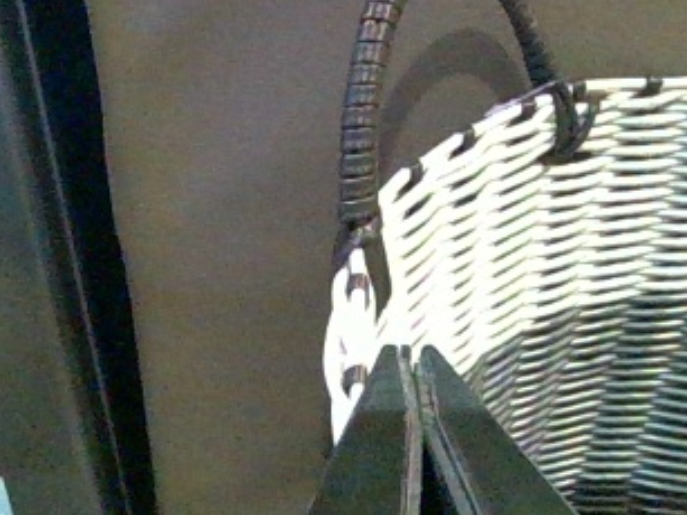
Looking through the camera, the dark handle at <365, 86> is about 0.273 meters away.
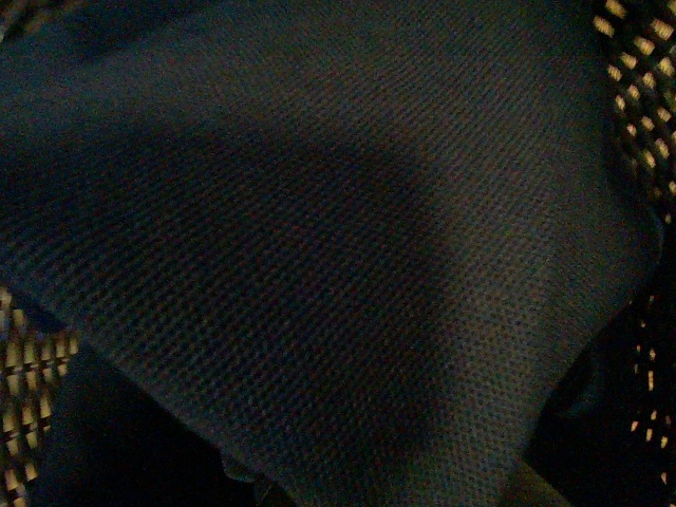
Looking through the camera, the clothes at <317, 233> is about 0.064 meters away.
